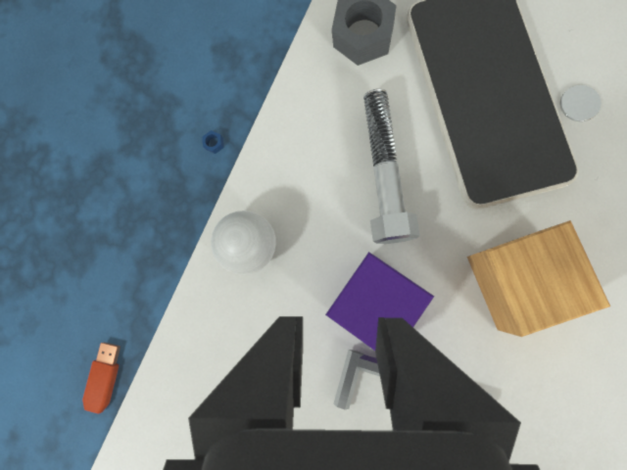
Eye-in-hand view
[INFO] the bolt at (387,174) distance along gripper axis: 0.121 meters
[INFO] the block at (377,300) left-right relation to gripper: Right
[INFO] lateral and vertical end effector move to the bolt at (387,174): Right 0.034 meters and up 0.026 meters
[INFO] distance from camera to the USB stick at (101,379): 0.276 meters
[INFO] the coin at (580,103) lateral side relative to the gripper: Right
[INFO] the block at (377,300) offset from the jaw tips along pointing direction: 0.062 meters
